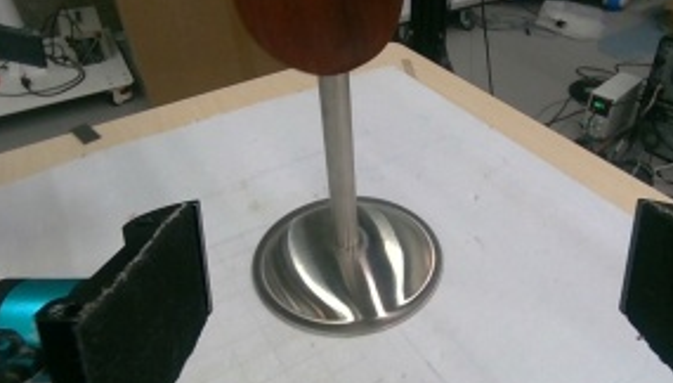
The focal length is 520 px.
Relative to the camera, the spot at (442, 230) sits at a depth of 42.2cm.
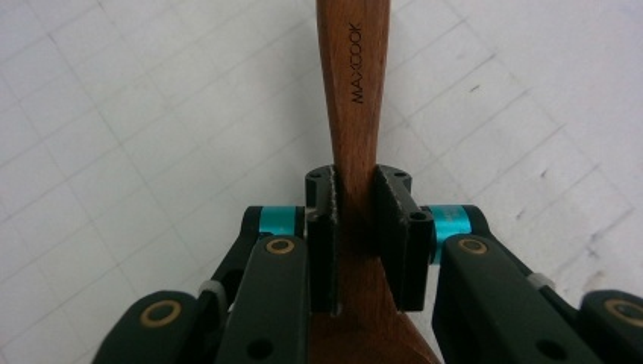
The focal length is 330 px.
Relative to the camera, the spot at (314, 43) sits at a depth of 13.4cm.
